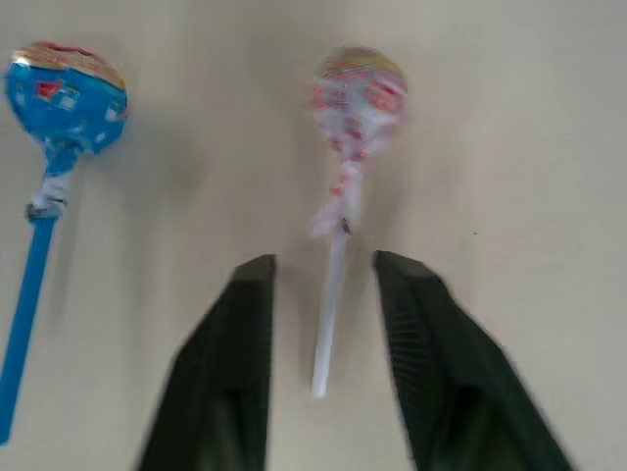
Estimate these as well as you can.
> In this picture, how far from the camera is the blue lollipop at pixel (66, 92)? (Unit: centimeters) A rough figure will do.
11 centimeters.
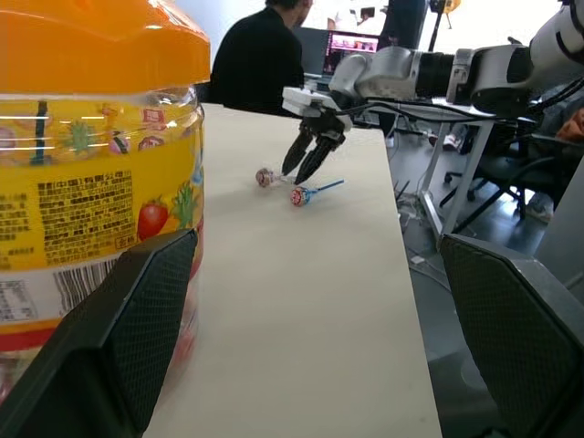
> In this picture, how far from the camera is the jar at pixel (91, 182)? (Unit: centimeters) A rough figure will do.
11 centimeters.
